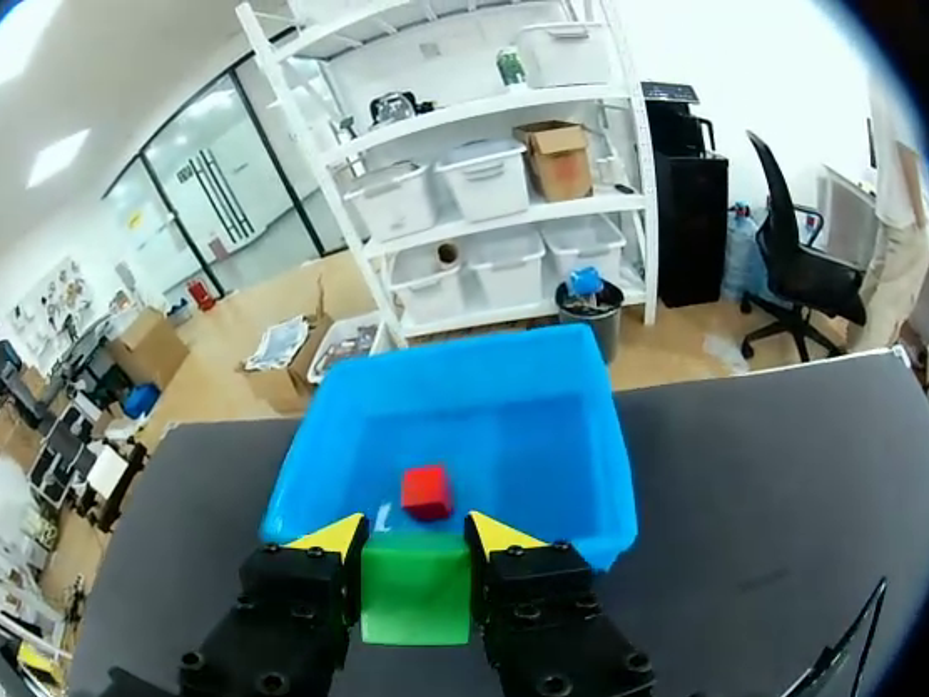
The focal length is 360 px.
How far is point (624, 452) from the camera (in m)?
0.16
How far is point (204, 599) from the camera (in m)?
0.24
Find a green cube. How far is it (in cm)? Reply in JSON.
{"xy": [415, 585], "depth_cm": 9.0}
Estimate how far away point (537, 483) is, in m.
0.24
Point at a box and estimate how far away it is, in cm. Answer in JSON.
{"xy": [568, 435], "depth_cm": 25.9}
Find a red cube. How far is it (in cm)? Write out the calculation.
Position in the image: (426, 488)
Edges: (401, 493), (450, 493)
Apparent size = 450 - 401 = 49 px
Actual size ≈ 3.3 cm
Depth = focal length * actual size / apparent size = 360 * 3.3 / 49 = 24.2 cm
